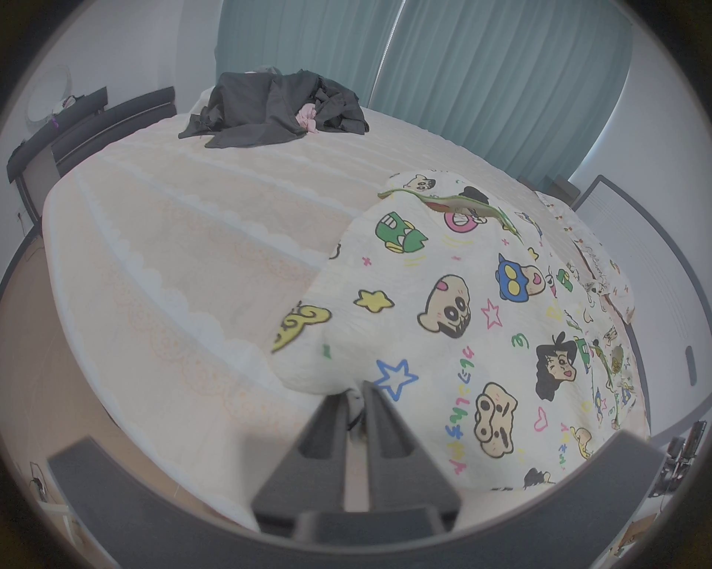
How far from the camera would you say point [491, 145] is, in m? ~1.018 meters
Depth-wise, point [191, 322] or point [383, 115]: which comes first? point [191, 322]
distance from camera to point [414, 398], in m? ~0.089 meters
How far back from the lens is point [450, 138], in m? ~1.105 meters
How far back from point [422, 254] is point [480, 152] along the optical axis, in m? ~0.934 meters
